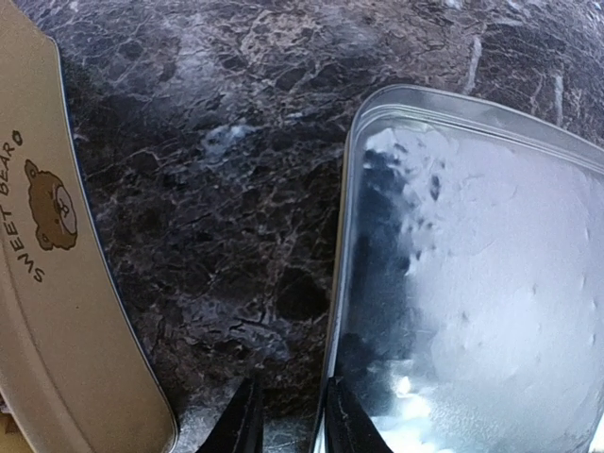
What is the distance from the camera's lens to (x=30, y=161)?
0.225 ft

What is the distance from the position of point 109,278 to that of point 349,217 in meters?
0.080

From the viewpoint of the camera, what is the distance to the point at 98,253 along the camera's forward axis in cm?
9.2

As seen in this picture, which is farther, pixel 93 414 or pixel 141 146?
pixel 141 146

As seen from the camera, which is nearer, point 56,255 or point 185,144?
point 56,255

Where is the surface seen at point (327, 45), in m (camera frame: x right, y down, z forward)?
(0.012, -0.065, 0.103)

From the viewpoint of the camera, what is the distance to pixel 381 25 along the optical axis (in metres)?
0.105

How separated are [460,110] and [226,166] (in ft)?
0.284

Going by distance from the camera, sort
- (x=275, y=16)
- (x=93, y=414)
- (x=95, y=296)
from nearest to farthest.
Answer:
(x=93, y=414) → (x=95, y=296) → (x=275, y=16)

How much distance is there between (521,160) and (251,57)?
11.0 cm

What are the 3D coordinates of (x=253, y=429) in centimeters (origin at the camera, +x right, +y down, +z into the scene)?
(-0.9, 4.7, 6.5)

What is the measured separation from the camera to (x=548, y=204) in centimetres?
10.4

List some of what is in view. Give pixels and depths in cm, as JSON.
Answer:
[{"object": "silver lid", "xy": [472, 236], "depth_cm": 10.1}]

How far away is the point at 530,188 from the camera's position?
104 mm

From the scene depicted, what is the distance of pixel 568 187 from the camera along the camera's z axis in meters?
0.106

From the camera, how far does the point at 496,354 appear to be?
0.100 m

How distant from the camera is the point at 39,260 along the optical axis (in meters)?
0.063

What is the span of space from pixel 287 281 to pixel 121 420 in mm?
64
